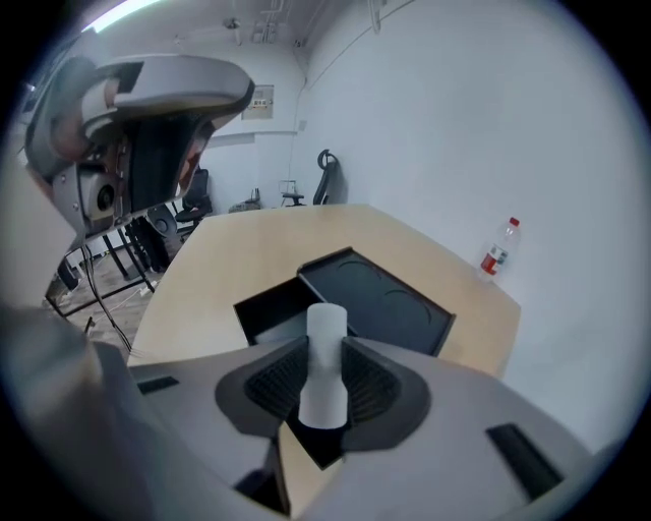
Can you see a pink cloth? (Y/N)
N.
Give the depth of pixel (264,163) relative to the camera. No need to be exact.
7 ft.
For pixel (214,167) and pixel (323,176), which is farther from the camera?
Pixel (214,167).
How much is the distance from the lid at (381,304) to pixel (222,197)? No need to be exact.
10 ft.
